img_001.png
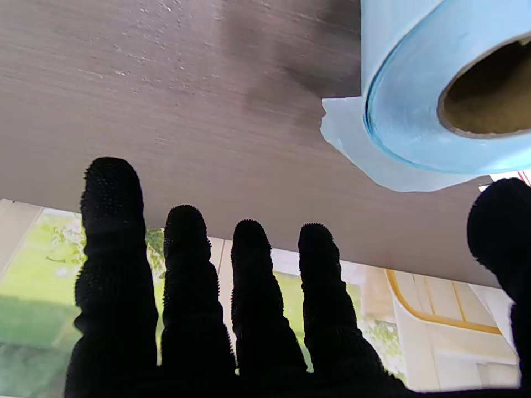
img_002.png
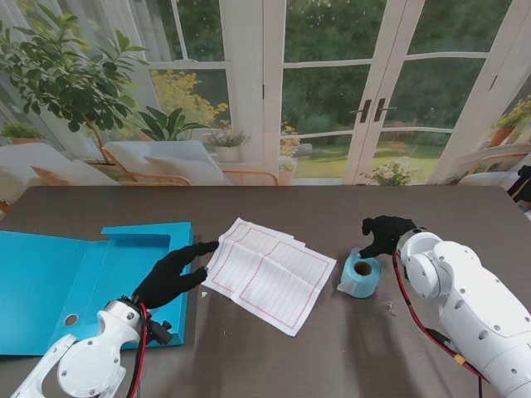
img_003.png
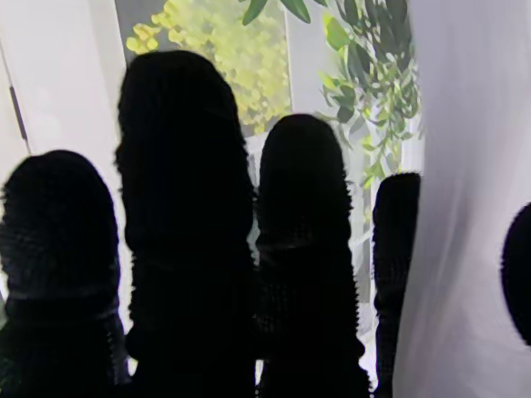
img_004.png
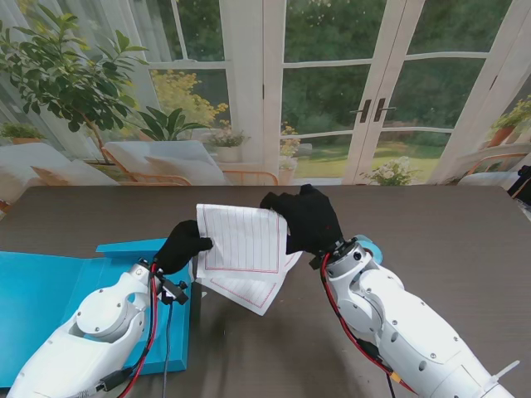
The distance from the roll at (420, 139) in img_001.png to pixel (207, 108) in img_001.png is 0.129 m.
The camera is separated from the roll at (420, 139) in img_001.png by 0.108 m.
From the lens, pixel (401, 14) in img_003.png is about 0.665 m away.
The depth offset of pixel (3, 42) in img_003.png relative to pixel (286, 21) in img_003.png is -0.156 m.
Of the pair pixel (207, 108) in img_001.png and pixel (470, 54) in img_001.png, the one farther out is pixel (207, 108) in img_001.png.
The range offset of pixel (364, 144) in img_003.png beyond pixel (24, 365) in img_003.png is 0.565 m.
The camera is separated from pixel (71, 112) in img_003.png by 0.394 m.
